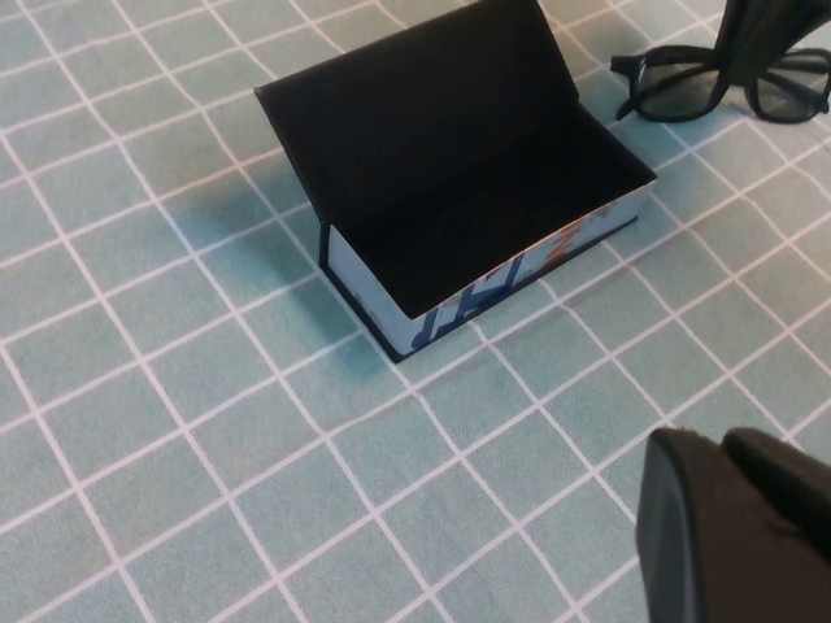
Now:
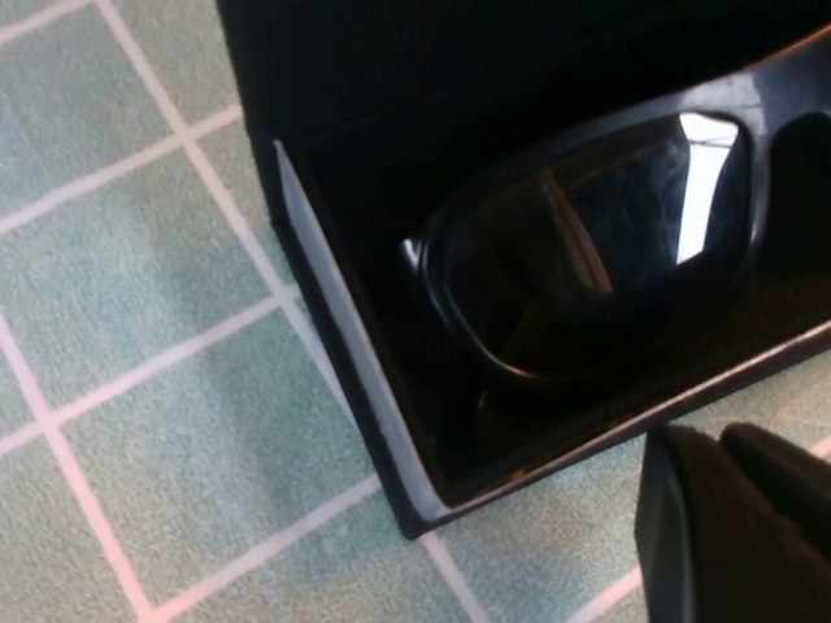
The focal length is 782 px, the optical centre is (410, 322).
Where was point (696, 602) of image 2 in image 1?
on the gripper
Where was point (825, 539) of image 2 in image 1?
on the gripper
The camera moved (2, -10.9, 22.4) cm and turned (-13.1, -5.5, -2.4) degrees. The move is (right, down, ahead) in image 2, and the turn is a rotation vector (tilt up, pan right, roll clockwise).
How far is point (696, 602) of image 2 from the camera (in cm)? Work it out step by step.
Same point in image 1: it moves with the camera, so can't triangulate
Estimated depth ~ 6.4 cm
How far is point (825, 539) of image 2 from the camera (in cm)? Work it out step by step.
Same point in image 1: it moves with the camera, so can't triangulate
Estimated depth ~ 7.9 cm
